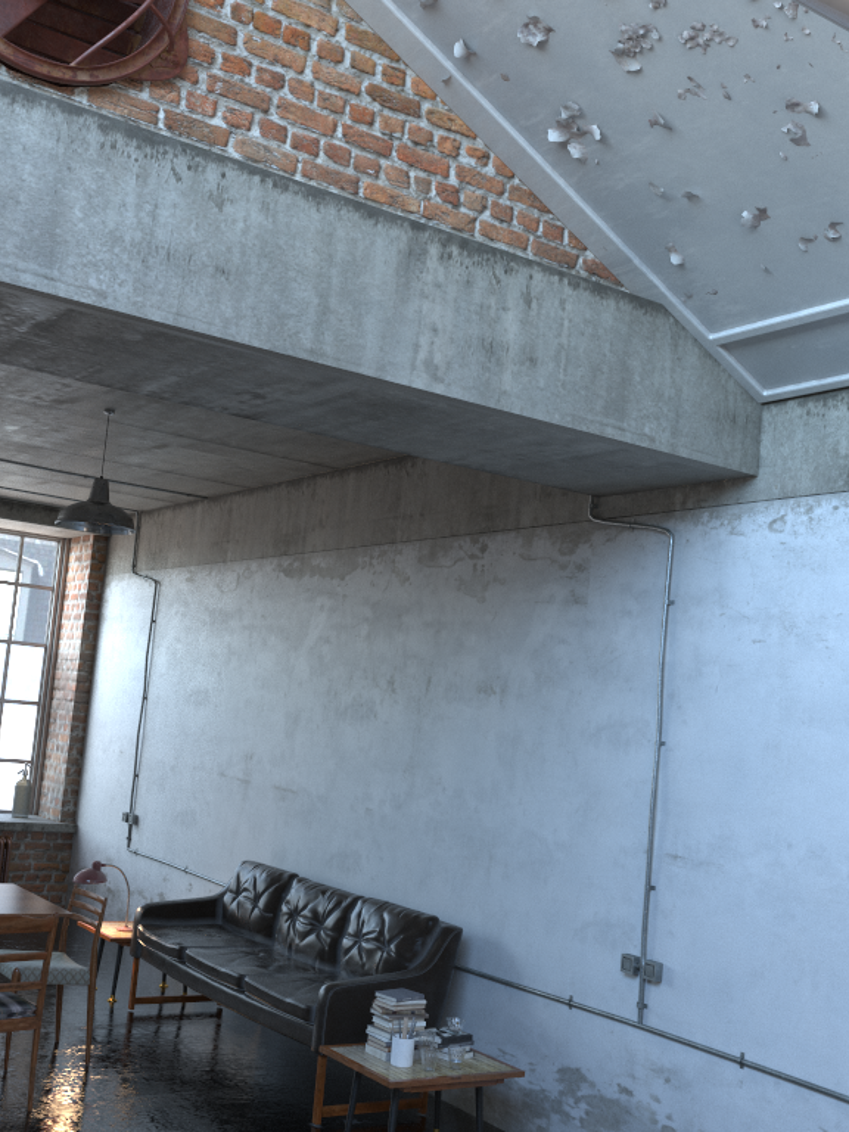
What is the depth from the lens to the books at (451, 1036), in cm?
672.0
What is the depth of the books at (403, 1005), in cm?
666.1
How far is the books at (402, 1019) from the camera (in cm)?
664.4
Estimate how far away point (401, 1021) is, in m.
6.636
